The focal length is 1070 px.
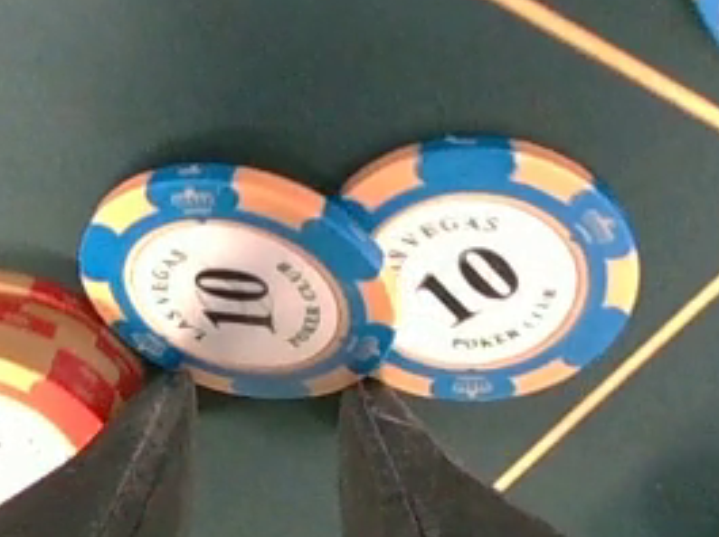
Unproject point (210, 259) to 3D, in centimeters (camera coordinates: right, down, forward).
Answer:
(-1.8, -0.1, 12.8)

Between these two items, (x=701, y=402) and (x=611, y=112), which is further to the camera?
(x=701, y=402)

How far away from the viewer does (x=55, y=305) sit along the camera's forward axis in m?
0.136

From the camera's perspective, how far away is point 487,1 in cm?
11.1

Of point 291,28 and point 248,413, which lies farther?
point 248,413

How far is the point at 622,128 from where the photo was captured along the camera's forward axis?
120mm

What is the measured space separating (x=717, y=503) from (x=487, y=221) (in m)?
0.065

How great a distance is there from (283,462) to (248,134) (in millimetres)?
57

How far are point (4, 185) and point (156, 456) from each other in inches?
1.69

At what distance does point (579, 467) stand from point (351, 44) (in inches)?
2.93

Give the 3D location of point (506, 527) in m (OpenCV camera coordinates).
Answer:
(0.012, 0.022, 0.091)

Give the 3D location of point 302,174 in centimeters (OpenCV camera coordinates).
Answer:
(-0.7, -1.1, 12.6)

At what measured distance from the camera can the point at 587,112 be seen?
0.391 feet

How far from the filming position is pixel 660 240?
13.0 centimetres

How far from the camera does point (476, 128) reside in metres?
0.121

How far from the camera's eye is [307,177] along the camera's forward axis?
4.97 inches

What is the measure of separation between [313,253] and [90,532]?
49mm

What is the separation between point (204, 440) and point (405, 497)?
0.066 m

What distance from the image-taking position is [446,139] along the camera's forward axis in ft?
0.398

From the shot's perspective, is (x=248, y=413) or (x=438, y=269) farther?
(x=248, y=413)

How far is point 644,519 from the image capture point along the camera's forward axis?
163mm
